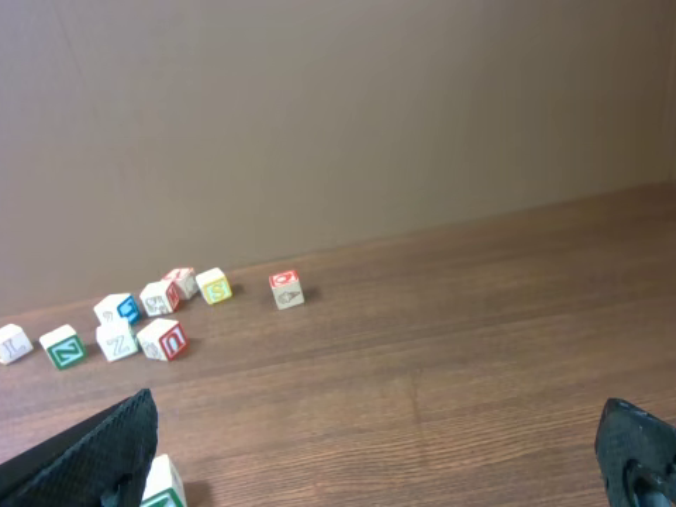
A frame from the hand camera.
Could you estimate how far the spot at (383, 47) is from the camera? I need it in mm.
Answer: 536 mm
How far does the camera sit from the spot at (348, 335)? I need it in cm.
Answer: 44.6 cm
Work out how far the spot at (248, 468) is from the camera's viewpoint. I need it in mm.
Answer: 329 mm
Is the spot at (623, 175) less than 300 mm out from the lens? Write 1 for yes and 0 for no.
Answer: 0
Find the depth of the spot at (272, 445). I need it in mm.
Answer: 343 mm
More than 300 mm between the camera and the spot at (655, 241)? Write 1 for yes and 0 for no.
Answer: 1
